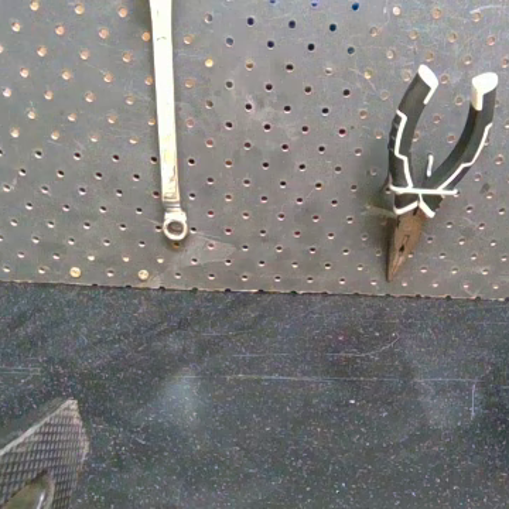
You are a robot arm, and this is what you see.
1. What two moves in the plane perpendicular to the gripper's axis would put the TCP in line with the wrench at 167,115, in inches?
3.9 inches to the left; 0.8 inches up
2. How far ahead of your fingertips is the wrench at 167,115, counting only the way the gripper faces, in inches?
Approx. 9.5 inches
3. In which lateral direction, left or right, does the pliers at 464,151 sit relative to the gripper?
Right
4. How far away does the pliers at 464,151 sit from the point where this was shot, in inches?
Approx. 11.0 inches
